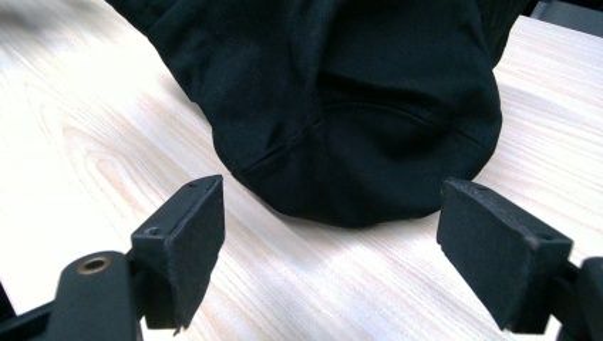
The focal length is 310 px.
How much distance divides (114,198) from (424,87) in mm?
193

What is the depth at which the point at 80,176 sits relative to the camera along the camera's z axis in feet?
0.668

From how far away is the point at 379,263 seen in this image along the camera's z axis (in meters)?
0.170

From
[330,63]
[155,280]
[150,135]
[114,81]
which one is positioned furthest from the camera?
[114,81]

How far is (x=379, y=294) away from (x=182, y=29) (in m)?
0.170

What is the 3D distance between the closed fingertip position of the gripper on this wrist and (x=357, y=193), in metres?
0.060

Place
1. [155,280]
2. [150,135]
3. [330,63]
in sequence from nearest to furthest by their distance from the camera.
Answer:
1. [155,280]
2. [330,63]
3. [150,135]

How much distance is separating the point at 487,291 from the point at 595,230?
0.179 meters

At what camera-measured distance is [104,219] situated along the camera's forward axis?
183 mm

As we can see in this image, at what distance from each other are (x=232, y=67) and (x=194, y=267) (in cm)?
11.4

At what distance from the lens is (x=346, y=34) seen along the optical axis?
15.1 centimetres

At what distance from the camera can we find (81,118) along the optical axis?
0.244 meters

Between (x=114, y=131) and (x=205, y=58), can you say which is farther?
(x=114, y=131)

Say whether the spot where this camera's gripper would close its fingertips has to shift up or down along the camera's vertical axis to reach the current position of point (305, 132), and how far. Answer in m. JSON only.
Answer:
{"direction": "up", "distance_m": 0.025}

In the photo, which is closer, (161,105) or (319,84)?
(319,84)

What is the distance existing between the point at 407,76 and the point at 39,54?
356 millimetres

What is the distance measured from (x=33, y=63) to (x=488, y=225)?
39.3cm

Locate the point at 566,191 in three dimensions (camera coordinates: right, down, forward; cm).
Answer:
(18.6, 1.5, 21.4)

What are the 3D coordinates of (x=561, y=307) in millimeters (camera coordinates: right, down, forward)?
(54, 29, 64)

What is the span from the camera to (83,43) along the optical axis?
1.068 ft

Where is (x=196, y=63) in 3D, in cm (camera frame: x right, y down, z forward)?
(-5.5, -5.7, 16.3)

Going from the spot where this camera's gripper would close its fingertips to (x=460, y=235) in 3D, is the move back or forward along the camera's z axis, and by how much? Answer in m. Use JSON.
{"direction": "back", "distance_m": 0.023}

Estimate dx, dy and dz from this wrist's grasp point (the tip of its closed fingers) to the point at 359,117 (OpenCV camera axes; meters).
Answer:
(0.021, -0.034, 0.049)

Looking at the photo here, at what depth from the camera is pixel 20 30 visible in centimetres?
33.9

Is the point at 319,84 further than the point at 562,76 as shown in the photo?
No

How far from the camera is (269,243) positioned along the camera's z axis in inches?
6.91

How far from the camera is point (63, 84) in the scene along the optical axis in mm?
275
